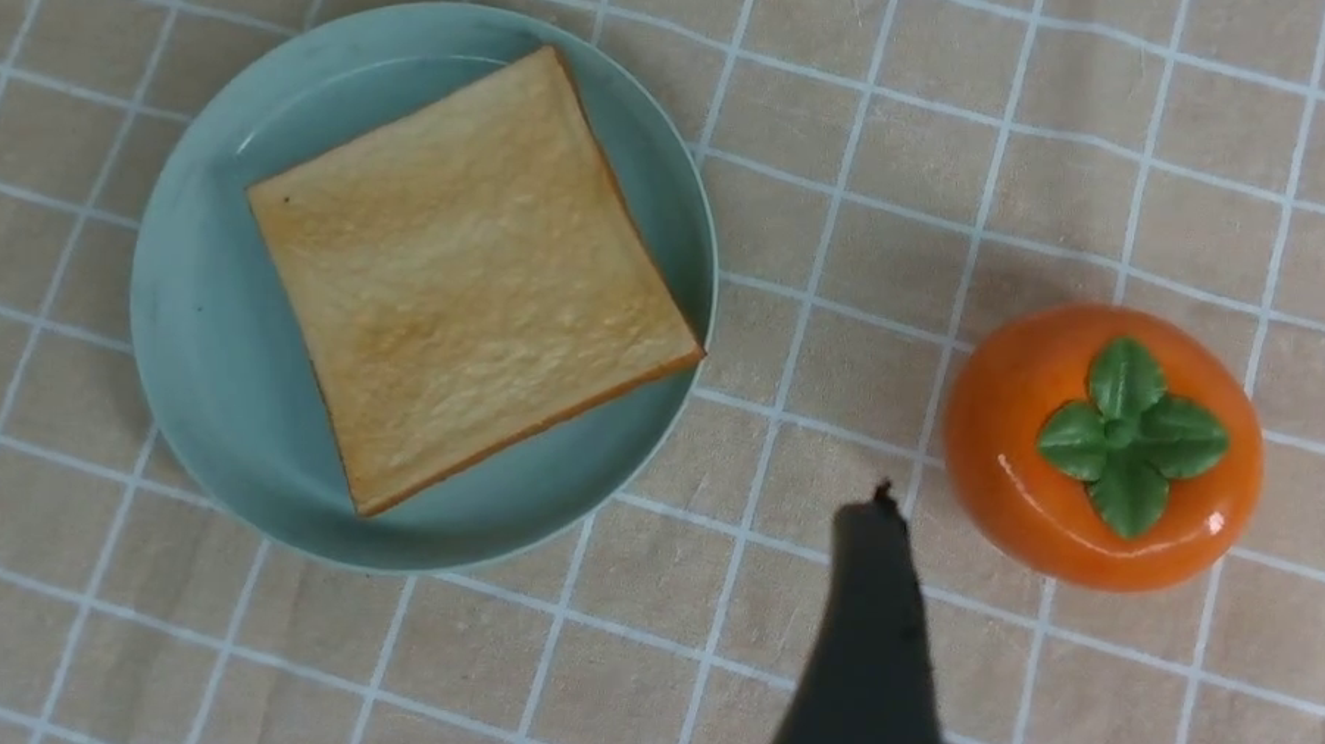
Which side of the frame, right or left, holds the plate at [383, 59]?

left

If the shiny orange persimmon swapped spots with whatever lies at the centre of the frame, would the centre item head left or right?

right

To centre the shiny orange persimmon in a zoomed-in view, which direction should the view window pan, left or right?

right

